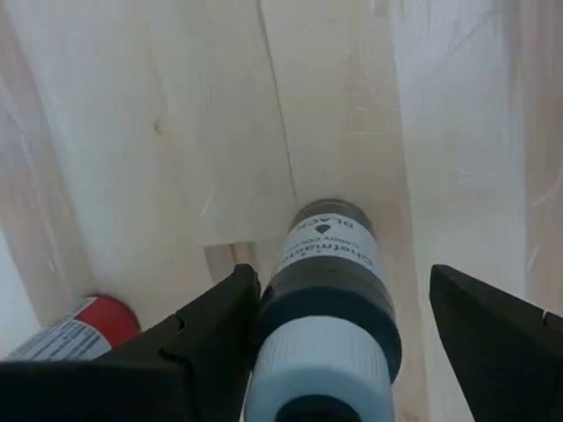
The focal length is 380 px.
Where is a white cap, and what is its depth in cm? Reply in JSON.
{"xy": [320, 359], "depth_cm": 6.2}
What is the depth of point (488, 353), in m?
0.078
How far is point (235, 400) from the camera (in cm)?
8.2
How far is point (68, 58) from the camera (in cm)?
14.0
